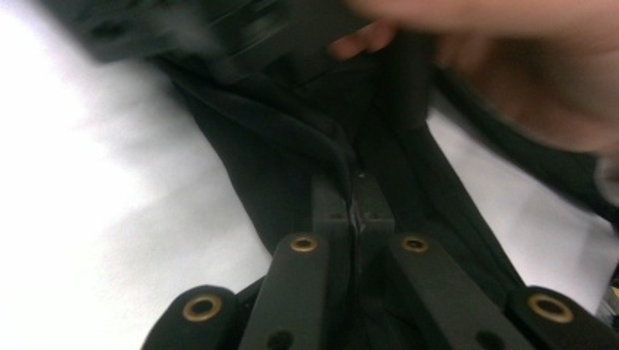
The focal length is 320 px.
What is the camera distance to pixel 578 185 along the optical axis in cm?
21.5

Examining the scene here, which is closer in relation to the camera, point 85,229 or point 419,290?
point 419,290

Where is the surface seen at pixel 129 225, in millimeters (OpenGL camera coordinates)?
(-67, -19, -116)

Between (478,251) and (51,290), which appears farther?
(478,251)

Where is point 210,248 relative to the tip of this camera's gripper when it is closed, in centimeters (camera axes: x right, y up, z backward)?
(-4.8, -2.1, -1.0)

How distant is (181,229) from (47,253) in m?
0.042

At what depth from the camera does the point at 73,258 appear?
106 mm

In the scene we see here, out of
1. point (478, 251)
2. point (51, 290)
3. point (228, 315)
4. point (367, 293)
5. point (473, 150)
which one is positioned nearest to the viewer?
point (228, 315)

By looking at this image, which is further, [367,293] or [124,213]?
[124,213]

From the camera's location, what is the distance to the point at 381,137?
0.172 m

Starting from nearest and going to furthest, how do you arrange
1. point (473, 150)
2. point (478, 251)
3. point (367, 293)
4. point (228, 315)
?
point (228, 315) → point (367, 293) → point (478, 251) → point (473, 150)

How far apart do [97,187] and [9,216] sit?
26 millimetres

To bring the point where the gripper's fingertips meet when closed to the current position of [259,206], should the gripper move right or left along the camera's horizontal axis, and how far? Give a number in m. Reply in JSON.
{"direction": "left", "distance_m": 0.029}

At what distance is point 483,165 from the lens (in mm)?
205

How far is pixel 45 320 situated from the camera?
0.098 meters

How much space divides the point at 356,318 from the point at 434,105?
16.8 centimetres

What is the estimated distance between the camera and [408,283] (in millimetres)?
61

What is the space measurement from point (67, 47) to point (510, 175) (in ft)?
0.840

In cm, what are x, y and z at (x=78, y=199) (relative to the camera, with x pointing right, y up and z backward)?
(-8.4, -0.9, -11.4)

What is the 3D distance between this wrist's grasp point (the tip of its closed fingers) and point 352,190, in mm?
21

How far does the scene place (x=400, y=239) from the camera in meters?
0.072

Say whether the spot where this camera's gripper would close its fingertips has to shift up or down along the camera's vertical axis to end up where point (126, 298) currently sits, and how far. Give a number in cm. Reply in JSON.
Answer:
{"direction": "down", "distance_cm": 3.5}

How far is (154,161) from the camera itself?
129 mm

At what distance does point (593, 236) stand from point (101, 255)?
0.292 m

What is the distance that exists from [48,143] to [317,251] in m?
0.115

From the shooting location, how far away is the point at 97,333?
0.101 meters

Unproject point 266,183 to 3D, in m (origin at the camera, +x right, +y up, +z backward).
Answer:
(-0.017, -0.003, -0.126)
